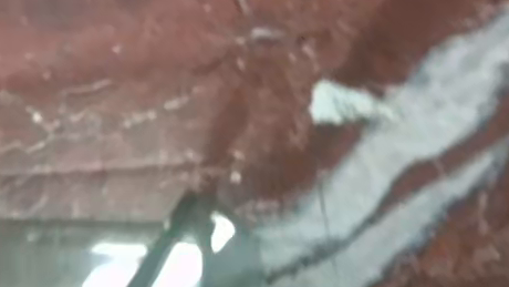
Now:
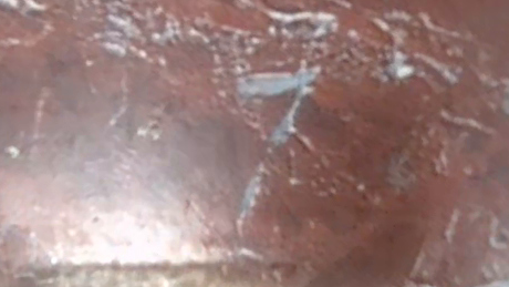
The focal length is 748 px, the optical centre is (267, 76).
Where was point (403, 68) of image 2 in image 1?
out of view
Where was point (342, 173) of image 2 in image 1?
out of view
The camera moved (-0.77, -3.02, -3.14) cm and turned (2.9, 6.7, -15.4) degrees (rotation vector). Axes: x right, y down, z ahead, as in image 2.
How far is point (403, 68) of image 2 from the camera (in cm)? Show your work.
Match in image 1: out of view, so can't triangulate
Depth ≈ 11.9 cm
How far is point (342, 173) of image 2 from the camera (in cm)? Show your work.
Match in image 1: out of view, so can't triangulate
Depth ≈ 12.4 cm
